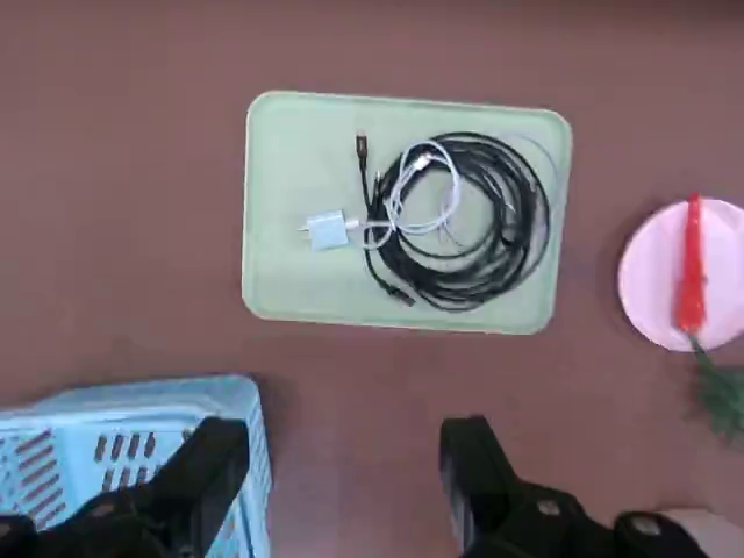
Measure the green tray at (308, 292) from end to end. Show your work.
Real size ≈ 38.3 cm
Edges: (244, 203), (563, 224)
Size in pixels = √((563 − 244)² + (224 − 203)²) = 320 px
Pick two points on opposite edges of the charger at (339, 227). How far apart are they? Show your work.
Real size ≈ 6.3 cm
Edges: (308, 234), (359, 223)
Size in pixels = √((359 − 308)² + (234 − 223)²) = 52 px
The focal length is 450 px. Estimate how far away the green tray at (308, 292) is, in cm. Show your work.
Depth = focal length × real size / size in pixels = 450 × 38.3 / 320 = 53.9 cm
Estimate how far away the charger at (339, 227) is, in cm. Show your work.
Depth = focal length × real size / size in pixels = 450 × 6.3 / 52 = 54.5 cm
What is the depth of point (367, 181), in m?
0.54
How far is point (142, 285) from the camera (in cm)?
55.0
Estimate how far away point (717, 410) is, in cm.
57.3
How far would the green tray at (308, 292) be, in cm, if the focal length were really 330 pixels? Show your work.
Depth = focal length × real size / size in pixels = 330 × 38.3 / 320 = 39.5 cm
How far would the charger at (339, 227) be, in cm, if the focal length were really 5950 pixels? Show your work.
Depth = focal length × real size / size in pixels = 5950 × 6.3 / 52 = 720.9 cm
